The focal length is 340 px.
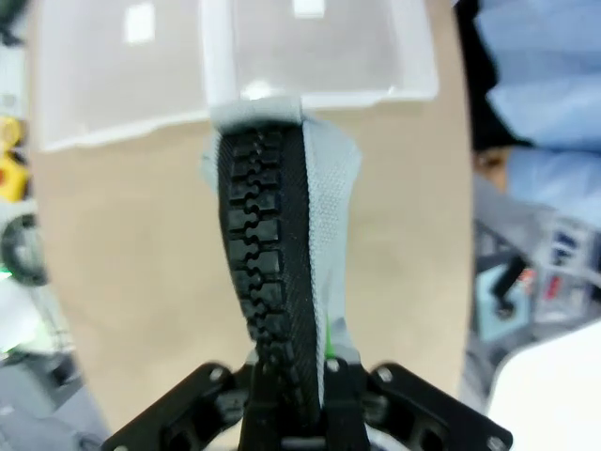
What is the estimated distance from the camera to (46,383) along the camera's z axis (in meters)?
1.023

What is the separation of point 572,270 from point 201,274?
1742 millimetres

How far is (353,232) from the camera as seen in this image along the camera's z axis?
0.399 m

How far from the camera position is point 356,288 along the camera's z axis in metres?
0.415

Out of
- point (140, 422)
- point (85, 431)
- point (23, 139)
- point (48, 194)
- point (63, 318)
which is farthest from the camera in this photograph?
point (85, 431)

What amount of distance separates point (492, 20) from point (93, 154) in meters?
0.549

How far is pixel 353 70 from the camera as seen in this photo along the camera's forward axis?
0.356m

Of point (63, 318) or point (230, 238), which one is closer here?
point (230, 238)

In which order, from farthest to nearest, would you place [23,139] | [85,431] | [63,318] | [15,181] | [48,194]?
[85,431]
[23,139]
[15,181]
[63,318]
[48,194]

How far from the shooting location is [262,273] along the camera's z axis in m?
0.078

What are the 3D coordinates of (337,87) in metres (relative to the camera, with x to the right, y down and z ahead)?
(0.041, -0.162, 0.359)

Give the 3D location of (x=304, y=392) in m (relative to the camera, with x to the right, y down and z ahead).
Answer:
(0.001, 0.042, 0.082)

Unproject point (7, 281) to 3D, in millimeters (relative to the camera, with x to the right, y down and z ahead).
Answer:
(-586, 98, 496)

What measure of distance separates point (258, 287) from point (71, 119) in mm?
409

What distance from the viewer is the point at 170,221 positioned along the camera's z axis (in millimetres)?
393

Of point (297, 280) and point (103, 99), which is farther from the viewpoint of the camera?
point (103, 99)

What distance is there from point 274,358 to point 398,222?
341 mm

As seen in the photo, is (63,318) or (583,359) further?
(583,359)

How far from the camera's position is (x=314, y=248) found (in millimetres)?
88

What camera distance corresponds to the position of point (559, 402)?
1.626ft

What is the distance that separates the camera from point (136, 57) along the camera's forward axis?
0.345m

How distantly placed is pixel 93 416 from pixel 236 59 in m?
2.014

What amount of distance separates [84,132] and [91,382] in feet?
1.279
